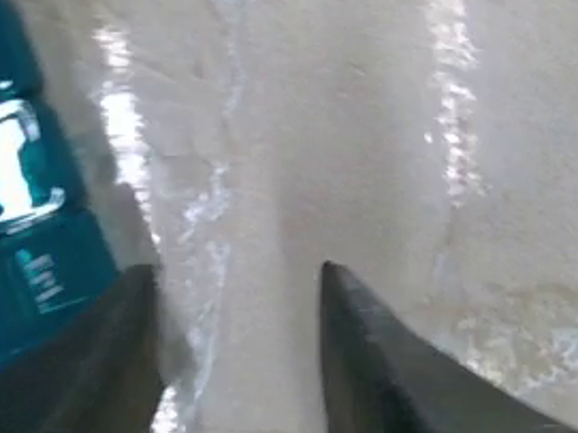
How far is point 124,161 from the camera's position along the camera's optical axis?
215mm

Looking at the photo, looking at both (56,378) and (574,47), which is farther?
(574,47)

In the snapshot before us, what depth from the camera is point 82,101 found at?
214mm

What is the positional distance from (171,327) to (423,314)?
65mm

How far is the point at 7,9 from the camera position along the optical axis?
0.634 ft

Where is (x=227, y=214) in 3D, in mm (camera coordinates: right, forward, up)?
(-16, 215, 1)

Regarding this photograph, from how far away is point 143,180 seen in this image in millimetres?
216

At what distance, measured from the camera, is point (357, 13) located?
205mm

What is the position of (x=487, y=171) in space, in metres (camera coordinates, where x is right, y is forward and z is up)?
(0.048, 0.209, 0.011)

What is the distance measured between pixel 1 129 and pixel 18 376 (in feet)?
0.370

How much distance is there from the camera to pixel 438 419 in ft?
0.264

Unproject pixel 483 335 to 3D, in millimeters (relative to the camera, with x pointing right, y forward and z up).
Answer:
(49, 215, -30)

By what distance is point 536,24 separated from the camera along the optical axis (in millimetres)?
202

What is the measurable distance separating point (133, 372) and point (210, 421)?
107mm

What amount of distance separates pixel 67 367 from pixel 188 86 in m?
0.126

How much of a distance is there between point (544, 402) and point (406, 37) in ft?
0.321

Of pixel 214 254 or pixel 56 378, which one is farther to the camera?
pixel 214 254

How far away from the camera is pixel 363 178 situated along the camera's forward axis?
8.31 inches

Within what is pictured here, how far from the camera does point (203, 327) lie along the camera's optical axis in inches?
8.69

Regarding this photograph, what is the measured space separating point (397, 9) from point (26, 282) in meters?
0.111

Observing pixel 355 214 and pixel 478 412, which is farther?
pixel 355 214
